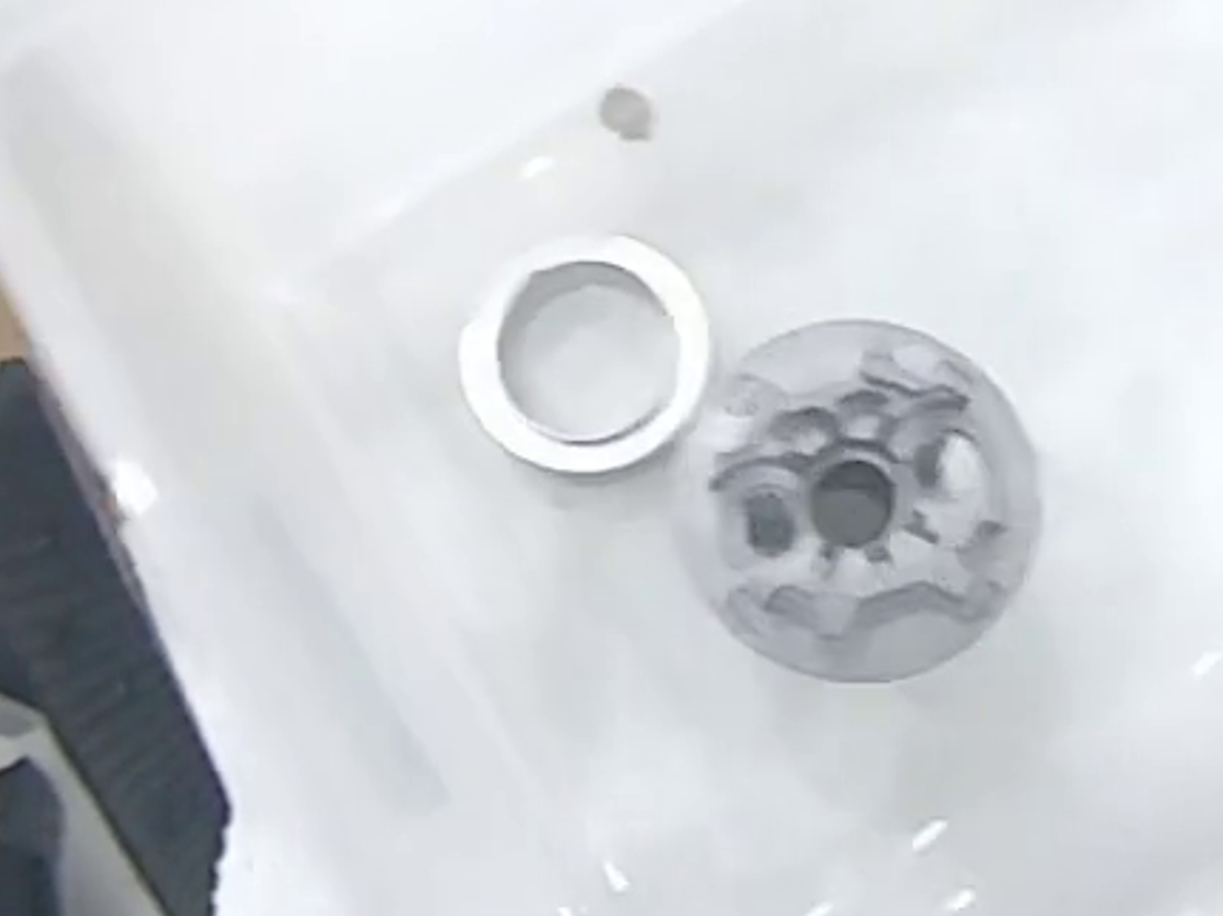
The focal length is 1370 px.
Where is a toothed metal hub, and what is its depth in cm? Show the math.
Pixel: (857, 516)
Edges: (860, 322), (860, 681)
Apparent span = 681 − 322 = 359 px
Actual span ≈ 5.7 cm
Depth = focal length × actual span ÷ apparent span = 1370 × 5.7 ÷ 359 = 21.8 cm
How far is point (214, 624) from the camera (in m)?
0.183
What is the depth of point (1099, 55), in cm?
28.5
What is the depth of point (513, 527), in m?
0.273
